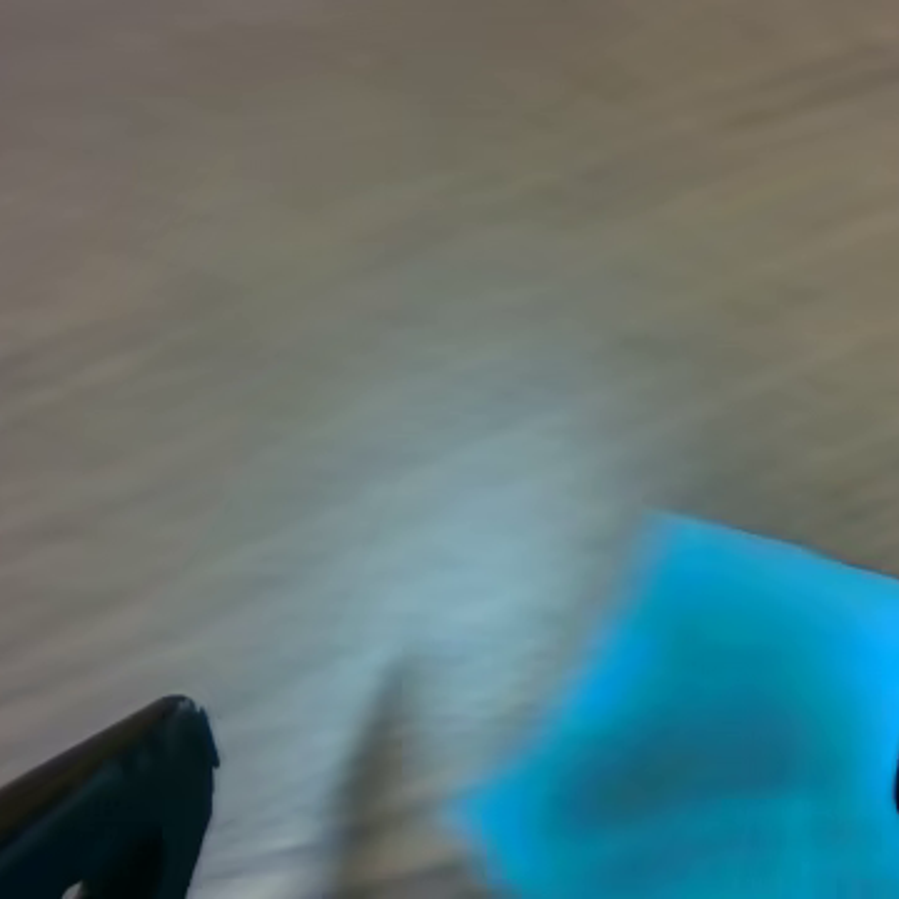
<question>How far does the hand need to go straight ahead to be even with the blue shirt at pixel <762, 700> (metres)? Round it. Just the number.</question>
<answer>0.05</answer>
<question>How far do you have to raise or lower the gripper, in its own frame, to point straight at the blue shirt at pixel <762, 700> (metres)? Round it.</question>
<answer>down 0.04</answer>
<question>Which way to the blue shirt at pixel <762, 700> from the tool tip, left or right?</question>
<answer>right</answer>
